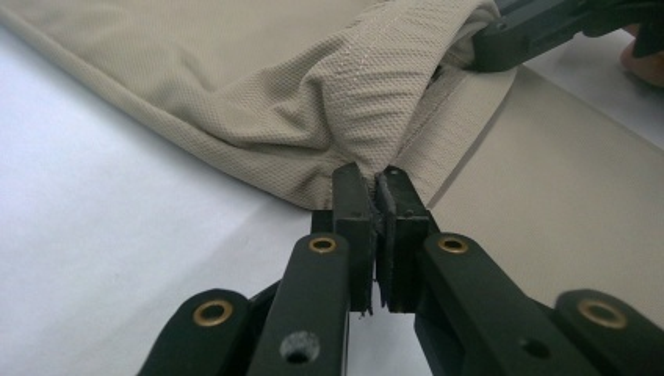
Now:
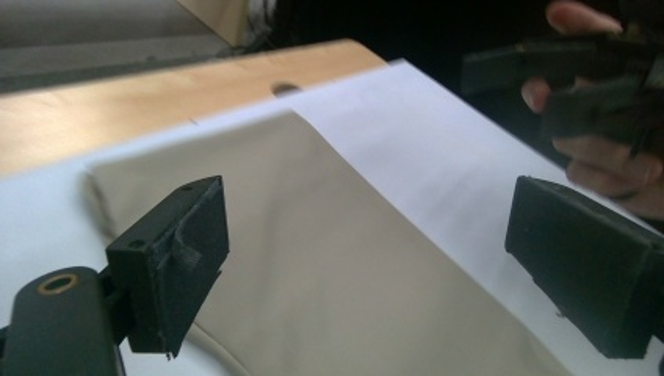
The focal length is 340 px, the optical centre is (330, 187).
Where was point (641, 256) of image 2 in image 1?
on the gripper
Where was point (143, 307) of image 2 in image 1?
on the gripper
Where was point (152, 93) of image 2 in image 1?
out of view
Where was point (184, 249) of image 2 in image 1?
on the gripper
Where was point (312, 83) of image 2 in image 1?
out of view
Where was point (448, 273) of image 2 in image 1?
out of view
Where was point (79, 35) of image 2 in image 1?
out of view
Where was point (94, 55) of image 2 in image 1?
out of view
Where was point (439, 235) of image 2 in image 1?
out of view
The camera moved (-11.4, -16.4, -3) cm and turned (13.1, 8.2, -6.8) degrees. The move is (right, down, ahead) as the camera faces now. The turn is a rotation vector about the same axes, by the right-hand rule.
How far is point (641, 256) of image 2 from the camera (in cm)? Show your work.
In image 1: it moves with the camera, so can't triangulate
Depth ~ 6.0 cm
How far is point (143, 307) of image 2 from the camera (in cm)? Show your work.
In image 1: it moves with the camera, so can't triangulate
Depth ~ 6.4 cm
